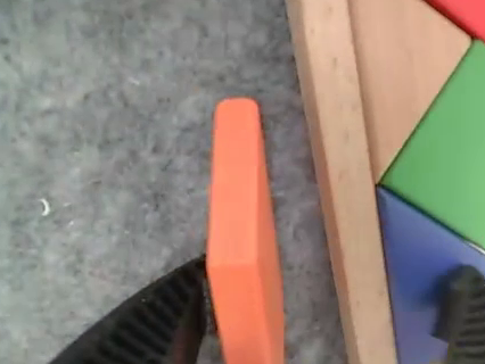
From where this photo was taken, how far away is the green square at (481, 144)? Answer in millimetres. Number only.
118
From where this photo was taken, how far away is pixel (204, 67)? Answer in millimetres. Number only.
106
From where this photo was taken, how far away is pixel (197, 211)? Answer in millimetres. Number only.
114
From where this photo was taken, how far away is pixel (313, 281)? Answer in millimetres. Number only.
127
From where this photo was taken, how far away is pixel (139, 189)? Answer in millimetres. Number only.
109
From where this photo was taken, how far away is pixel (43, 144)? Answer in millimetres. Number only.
101
